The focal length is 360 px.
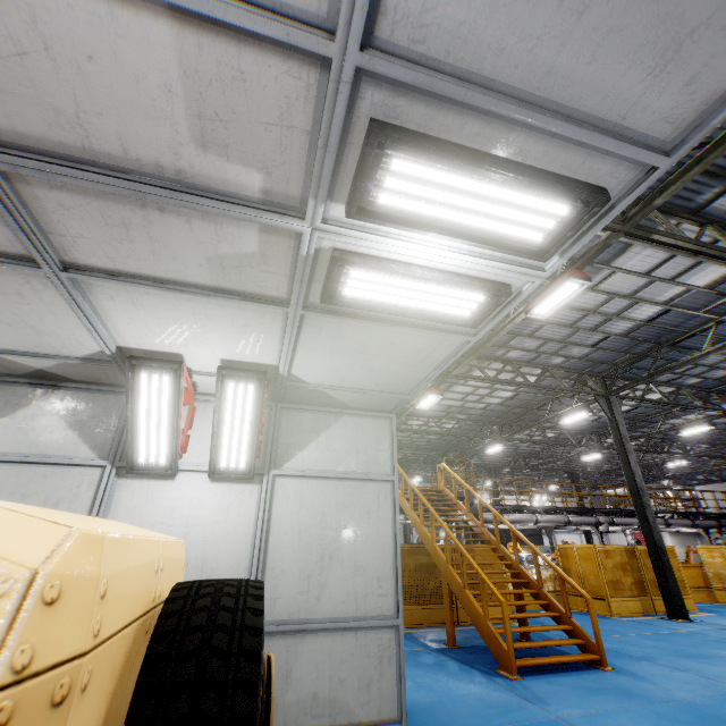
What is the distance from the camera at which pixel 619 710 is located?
5426 millimetres

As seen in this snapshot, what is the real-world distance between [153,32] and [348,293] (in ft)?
6.44

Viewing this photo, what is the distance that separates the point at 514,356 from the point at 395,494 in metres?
11.2

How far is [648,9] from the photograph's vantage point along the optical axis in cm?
157

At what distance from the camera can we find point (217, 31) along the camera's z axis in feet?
5.39

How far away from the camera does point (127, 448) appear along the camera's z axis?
15.0 feet

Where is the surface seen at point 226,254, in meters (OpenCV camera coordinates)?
(-1.09, -0.87, 2.90)

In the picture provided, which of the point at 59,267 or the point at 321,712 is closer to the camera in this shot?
the point at 59,267

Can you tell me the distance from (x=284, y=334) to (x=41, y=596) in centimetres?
334

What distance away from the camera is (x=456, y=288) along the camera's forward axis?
3123 millimetres

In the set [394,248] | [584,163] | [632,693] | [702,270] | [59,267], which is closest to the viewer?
[584,163]

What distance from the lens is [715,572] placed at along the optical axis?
54.2 feet

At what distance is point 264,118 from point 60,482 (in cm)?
506

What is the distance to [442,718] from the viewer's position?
5.15 meters

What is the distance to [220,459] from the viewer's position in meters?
4.96

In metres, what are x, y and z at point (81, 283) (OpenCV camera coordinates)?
(-2.51, -0.71, 3.23)

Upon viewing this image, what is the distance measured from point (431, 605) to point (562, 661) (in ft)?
16.0

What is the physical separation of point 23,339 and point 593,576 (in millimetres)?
17753

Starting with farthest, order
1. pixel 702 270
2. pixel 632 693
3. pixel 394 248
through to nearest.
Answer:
pixel 702 270, pixel 632 693, pixel 394 248

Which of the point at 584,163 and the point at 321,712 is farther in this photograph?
the point at 321,712

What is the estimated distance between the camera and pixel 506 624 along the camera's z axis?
7.09 m

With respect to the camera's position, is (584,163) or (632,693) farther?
(632,693)

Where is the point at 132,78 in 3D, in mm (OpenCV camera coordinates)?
(-1152, -1418, 1812)
